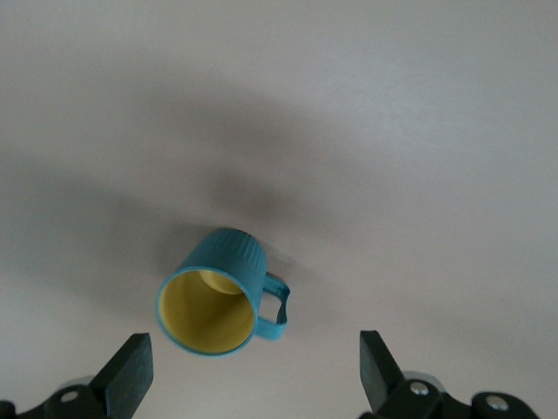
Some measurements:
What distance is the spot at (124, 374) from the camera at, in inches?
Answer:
4.9
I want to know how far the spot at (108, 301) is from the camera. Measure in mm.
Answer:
397
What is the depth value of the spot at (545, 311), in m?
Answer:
0.346
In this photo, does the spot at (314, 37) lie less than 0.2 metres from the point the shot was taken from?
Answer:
No.
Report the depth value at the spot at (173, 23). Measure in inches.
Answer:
12.2
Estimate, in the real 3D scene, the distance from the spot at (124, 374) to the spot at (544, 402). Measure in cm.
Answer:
44.3
